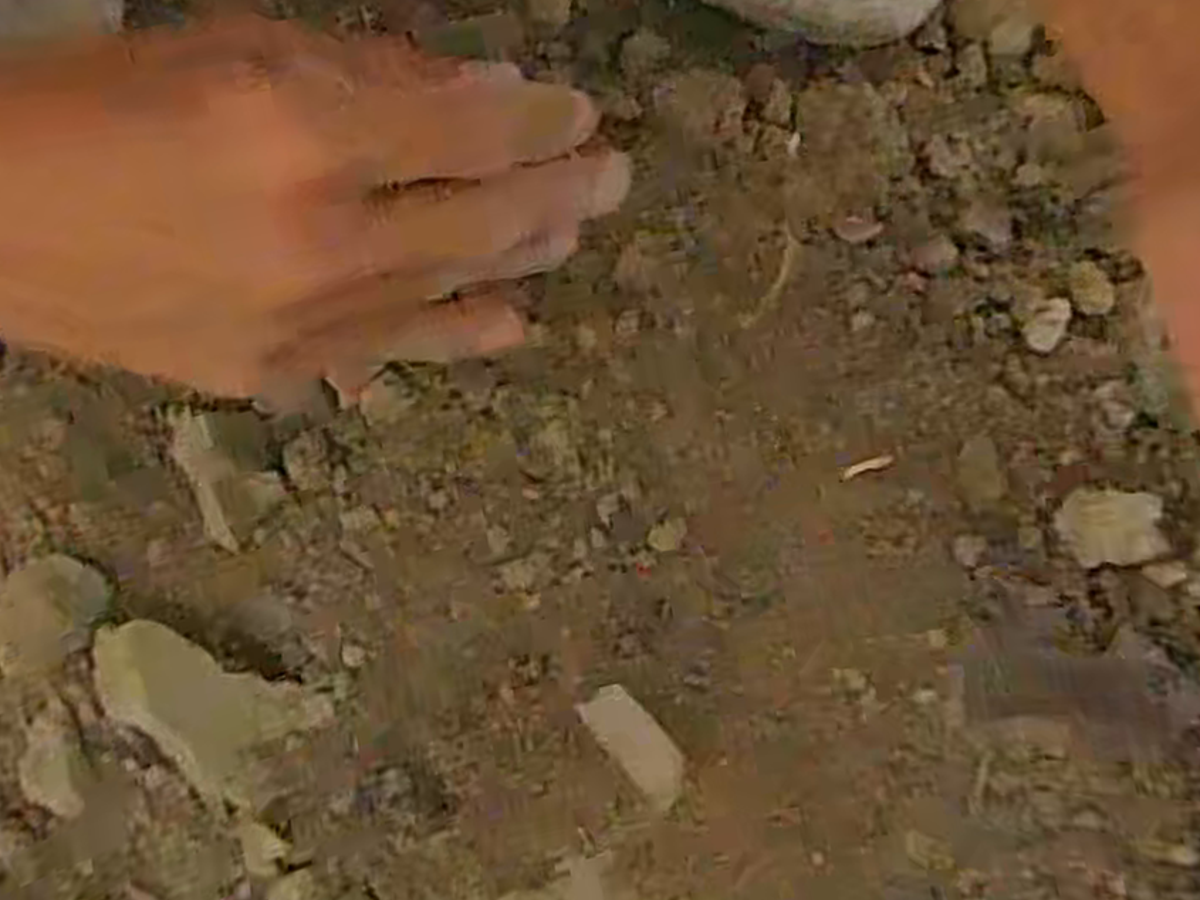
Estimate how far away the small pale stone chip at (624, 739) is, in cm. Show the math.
Endpoints: (593, 693), (680, 794)
True span ≈ 3.5 cm
Span in pixels = sqrt((680 - 593)^2 + (794 - 693)^2) = 133 px
Focal length ≈ 1120 px
Depth = focal length * true span / span in pixels = 1120 * 3.5 / 133 = 29.5 cm
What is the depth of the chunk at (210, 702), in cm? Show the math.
Endpoints: (98, 631), (316, 727)
True span ≈ 6.5 cm
Span in pixels = sqrt((316 - 98)^2 + (727 - 631)^2) = 238 px
Depth = focal length * true span / span in pixels = 1120 * 6.5 / 238 = 30.6 cm
